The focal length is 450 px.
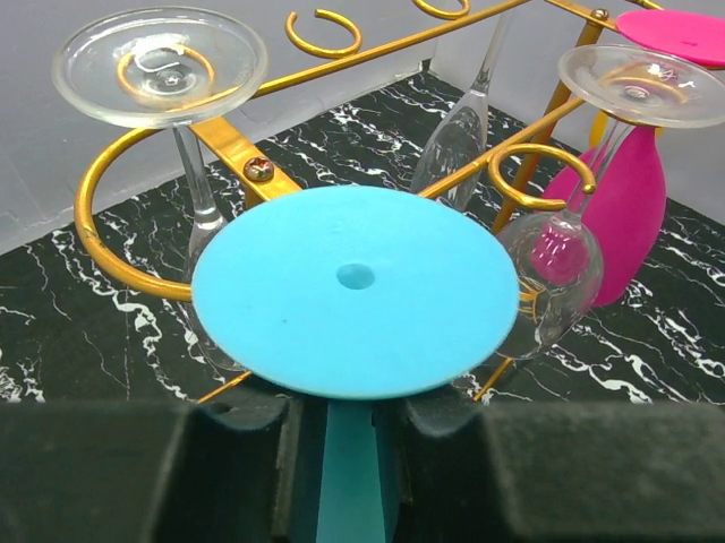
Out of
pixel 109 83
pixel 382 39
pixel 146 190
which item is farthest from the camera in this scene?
pixel 382 39

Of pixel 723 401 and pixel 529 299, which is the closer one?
pixel 529 299

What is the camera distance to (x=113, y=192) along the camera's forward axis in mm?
602

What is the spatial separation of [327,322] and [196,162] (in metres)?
0.12

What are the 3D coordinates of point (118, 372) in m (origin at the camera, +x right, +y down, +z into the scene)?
(-0.051, 0.021, 0.096)

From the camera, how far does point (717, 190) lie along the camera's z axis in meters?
0.66

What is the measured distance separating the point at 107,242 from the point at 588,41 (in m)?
0.55

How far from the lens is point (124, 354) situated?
455 mm

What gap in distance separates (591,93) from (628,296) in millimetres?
465

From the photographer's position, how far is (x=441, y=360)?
8.5 cm

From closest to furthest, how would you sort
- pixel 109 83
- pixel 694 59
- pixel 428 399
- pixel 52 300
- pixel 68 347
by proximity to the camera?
pixel 428 399
pixel 109 83
pixel 694 59
pixel 68 347
pixel 52 300

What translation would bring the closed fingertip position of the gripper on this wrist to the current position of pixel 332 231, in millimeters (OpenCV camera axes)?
(-4, -30, -35)

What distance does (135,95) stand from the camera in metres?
0.14

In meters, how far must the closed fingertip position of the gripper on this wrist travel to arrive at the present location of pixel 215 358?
0.33

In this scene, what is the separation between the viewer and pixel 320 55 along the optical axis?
0.18m

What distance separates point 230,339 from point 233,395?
0.43 inches

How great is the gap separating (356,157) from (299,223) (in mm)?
609

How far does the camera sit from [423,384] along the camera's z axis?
0.08 metres

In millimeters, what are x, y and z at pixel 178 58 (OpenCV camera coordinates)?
(-64, -78, 159)

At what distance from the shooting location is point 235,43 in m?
0.16

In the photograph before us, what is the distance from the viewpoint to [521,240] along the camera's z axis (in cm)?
25.2

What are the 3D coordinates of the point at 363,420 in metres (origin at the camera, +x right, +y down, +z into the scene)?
(0.002, 0.031, 0.096)

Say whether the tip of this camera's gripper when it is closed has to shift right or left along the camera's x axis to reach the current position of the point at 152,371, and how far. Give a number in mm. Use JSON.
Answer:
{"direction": "left", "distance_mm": 46}

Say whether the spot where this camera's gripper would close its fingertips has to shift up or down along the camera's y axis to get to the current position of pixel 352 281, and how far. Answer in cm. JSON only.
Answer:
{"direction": "up", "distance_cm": 1.7}

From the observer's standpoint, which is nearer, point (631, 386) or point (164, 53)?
point (164, 53)

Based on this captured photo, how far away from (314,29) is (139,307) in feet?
1.65

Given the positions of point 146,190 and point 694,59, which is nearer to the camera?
point 694,59
